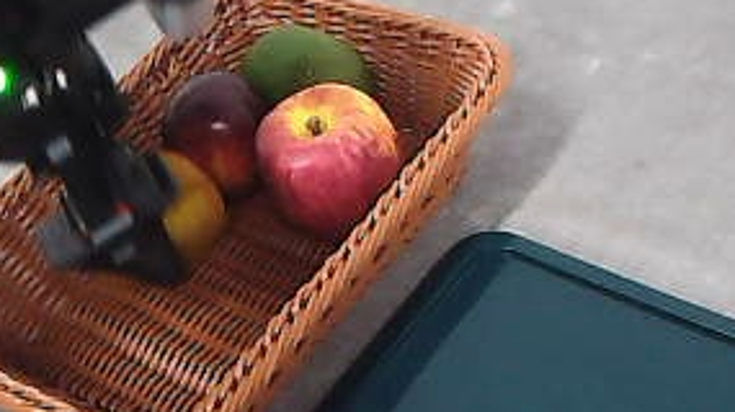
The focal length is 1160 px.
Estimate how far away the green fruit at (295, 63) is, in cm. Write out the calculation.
Real span ≈ 6.5 cm
Edge pixels: (240, 70), (360, 55)
Span in the image = √((360 - 240)² + (70 - 55)²) = 121 px
Distance = focal length · real span / span in the image = 1160 · 6.5 / 121 = 62.3 cm
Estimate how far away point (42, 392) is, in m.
0.49
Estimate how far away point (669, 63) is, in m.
0.66
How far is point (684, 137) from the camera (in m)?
0.62
